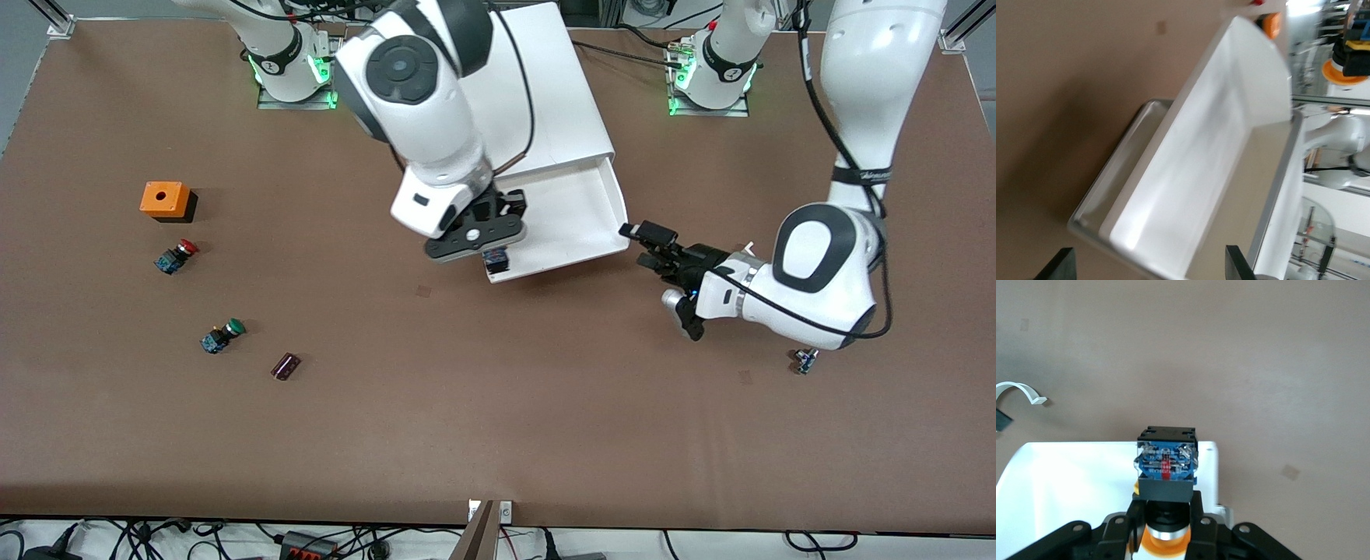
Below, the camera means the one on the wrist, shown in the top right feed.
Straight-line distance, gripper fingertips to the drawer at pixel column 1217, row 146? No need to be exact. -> 9 in
